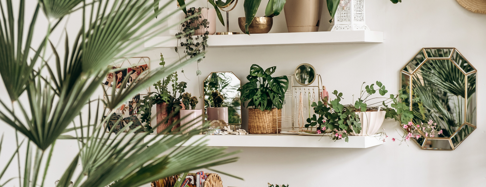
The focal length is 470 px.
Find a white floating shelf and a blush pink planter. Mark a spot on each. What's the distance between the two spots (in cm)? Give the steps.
White floating shelf: pixel (286, 141), depth: about 214.4 cm
Blush pink planter: pixel (370, 122), depth: about 208.5 cm
Offset in the image plane: about 37.8 cm
Depth offset = 214.4 - 208.5 = 5.9 cm
Distance = sqrt(offset in the image plane^2 + depth offset^2) = sqrt(37.8^2 + 5.9^2) = 38.3 cm
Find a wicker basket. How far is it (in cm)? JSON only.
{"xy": [264, 121], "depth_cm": 221.6}
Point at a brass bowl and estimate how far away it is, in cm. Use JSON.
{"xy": [257, 24], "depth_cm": 216.2}
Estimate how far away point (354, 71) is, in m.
2.268
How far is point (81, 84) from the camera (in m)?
1.161
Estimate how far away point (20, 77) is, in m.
1.151
